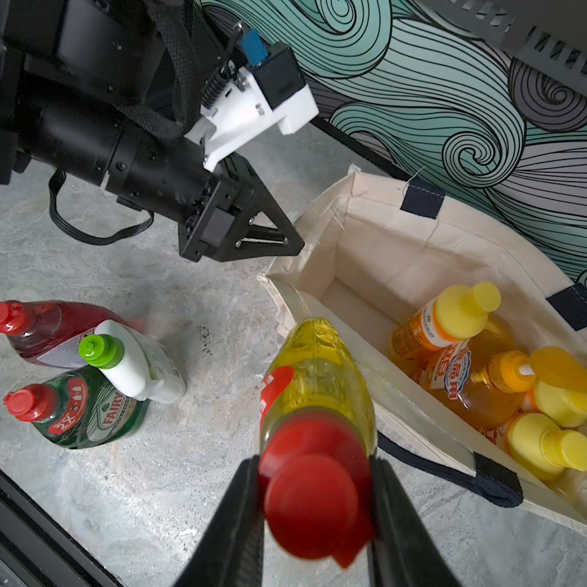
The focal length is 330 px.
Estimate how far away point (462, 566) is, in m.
0.45
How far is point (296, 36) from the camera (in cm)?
59.2
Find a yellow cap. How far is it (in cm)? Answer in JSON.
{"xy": [464, 304], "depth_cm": 32.3}
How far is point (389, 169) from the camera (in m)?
0.66
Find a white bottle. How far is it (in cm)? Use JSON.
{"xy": [132, 359], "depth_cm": 35.2}
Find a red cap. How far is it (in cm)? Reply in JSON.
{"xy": [31, 402], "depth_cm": 28.4}
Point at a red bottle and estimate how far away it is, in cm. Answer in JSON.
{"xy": [44, 328], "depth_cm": 33.1}
